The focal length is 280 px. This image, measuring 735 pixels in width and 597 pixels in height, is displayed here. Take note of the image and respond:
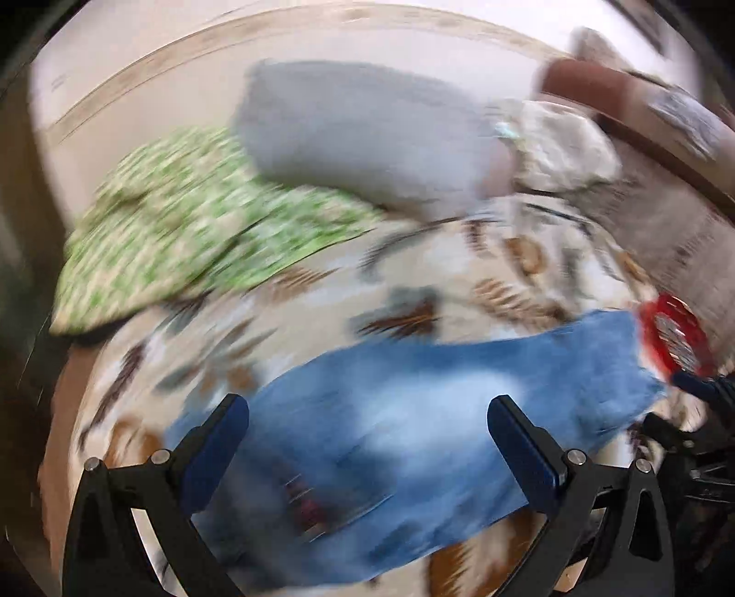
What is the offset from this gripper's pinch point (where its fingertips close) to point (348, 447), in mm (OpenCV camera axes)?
(-15, 77, 90)

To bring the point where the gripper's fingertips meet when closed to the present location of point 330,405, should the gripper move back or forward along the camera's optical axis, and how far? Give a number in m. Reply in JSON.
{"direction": "forward", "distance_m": 0.109}

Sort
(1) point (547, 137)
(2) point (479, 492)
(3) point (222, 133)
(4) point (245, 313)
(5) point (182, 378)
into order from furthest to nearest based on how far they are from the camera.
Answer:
1. (1) point (547, 137)
2. (3) point (222, 133)
3. (4) point (245, 313)
4. (5) point (182, 378)
5. (2) point (479, 492)

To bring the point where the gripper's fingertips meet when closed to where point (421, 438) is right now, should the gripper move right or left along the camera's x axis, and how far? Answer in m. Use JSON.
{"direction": "right", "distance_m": 0.052}

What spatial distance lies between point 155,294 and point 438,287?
0.47 m

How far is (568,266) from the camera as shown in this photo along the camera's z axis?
0.45 meters

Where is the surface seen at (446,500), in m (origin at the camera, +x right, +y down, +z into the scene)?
(0.070, 0.161, 0.203)

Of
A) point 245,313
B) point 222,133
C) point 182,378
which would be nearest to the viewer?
point 182,378

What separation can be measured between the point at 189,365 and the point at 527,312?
49.1cm

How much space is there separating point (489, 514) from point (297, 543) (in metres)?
0.16

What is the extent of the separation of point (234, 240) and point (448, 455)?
1.413ft

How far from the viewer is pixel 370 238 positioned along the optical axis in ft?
1.69

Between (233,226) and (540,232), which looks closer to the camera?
(233,226)

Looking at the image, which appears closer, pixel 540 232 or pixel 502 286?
pixel 502 286

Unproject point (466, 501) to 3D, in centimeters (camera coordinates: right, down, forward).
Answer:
(8.9, 16.4, 19.9)

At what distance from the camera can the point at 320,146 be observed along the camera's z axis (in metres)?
0.46

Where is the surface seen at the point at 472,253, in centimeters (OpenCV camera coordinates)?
(19.3, -11.3, 47.8)

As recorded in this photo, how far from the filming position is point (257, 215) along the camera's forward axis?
43.5 cm

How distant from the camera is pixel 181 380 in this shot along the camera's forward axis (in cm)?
30.5

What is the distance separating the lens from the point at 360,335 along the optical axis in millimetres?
360

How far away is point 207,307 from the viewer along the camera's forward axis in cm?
39.5

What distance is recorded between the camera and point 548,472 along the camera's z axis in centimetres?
6.0

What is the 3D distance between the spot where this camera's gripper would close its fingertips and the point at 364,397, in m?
0.13

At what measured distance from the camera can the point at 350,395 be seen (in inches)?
9.79

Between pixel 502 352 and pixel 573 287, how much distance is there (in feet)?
0.88

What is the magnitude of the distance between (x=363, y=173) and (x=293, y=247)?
0.616 ft

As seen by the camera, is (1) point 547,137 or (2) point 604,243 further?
(1) point 547,137
